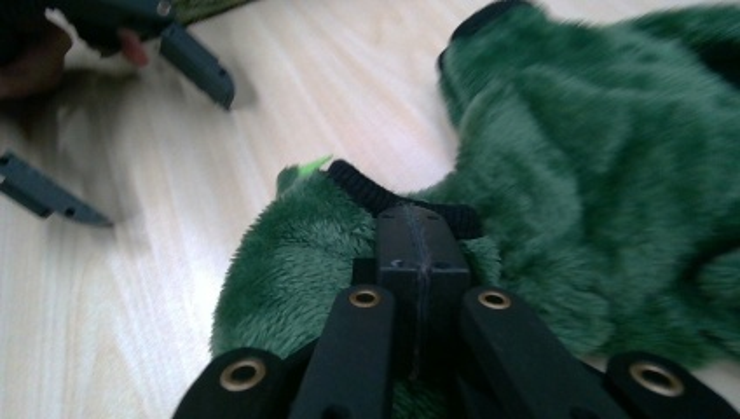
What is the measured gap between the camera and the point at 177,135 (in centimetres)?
19.6

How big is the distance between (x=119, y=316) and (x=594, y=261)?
16.6 cm

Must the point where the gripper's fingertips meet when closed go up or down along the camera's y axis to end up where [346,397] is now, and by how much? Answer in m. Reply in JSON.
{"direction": "down", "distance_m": 0.018}

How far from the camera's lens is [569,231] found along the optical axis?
0.333 feet

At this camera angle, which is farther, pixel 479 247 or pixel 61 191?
pixel 61 191

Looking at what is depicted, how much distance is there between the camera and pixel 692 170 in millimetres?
109

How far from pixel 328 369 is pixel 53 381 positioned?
0.469 feet

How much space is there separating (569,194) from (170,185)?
0.549ft

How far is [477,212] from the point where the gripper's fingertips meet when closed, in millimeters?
24

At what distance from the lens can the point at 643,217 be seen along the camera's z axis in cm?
11.7

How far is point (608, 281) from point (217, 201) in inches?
5.93

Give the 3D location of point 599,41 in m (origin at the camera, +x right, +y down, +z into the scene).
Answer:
(0.088, -0.064, 0.144)

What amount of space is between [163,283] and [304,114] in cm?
10.1

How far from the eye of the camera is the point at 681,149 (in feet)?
0.39

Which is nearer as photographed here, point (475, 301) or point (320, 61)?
point (475, 301)

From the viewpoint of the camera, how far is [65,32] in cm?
19.8

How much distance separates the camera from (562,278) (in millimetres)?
97

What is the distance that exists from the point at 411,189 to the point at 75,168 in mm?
171

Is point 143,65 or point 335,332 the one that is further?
point 143,65

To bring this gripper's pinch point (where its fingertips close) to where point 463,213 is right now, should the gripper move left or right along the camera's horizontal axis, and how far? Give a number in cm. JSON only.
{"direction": "right", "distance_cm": 1.8}

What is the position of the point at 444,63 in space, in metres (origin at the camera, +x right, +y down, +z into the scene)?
(0.032, -0.063, 0.164)

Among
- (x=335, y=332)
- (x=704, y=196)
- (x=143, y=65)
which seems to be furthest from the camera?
(x=143, y=65)

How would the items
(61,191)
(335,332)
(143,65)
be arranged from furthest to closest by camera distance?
(143,65)
(61,191)
(335,332)

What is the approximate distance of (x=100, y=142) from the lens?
20.1 centimetres

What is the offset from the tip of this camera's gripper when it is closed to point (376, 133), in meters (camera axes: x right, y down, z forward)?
(-0.006, -0.042, 0.067)

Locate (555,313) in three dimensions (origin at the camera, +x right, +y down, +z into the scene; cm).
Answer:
(4.7, 2.6, 9.5)

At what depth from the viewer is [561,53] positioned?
0.14m
